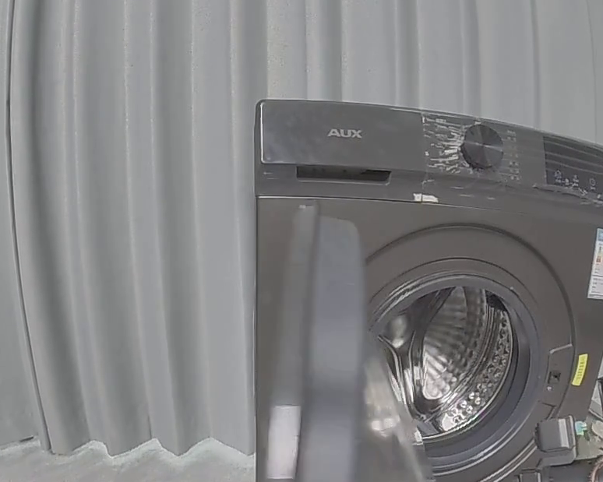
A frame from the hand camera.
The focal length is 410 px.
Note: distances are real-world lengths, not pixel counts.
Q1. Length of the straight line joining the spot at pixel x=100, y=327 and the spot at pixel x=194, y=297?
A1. Approx. 10.5 inches

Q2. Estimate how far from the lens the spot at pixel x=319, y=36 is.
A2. Approx. 40.3 inches

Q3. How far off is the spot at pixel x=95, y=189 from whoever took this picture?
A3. Approx. 38.7 inches

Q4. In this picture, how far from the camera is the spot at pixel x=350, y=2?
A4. Approx. 43.3 inches

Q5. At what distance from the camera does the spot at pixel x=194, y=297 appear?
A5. Approx. 42.2 inches

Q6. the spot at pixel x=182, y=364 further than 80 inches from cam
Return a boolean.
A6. False

